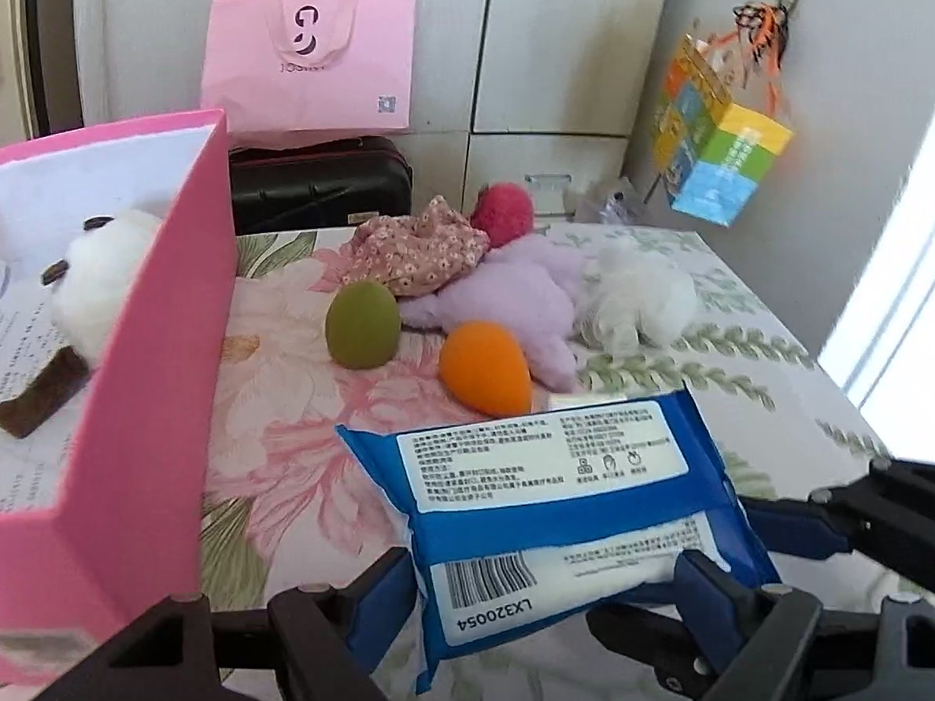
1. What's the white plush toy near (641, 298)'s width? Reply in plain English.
Best guess: 60 millimeters.
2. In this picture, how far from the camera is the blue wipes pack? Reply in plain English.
The camera is 158 millimeters from the blue wipes pack.
